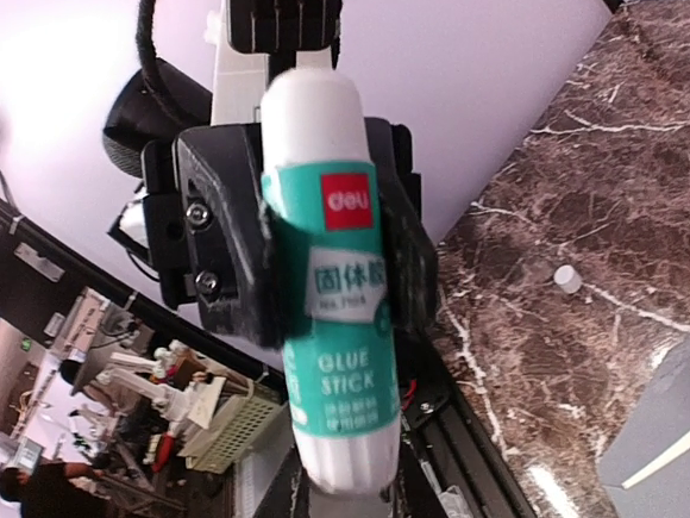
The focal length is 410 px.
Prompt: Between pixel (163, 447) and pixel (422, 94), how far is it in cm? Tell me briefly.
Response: I'd say 277.0 centimeters.

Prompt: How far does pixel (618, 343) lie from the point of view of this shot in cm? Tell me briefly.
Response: Estimated at 31.6 centimeters.

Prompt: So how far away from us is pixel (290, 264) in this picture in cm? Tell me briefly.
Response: It's about 7.3 centimeters away.

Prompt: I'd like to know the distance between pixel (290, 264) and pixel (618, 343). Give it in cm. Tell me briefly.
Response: My estimate is 36.7 centimeters.

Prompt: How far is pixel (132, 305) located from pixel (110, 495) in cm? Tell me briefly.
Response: approx 294.4 centimeters

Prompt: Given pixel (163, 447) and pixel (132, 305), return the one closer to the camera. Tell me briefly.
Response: Pixel (132, 305) is closer.

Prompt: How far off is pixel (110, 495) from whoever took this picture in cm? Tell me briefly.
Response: 246.5 centimeters or so.

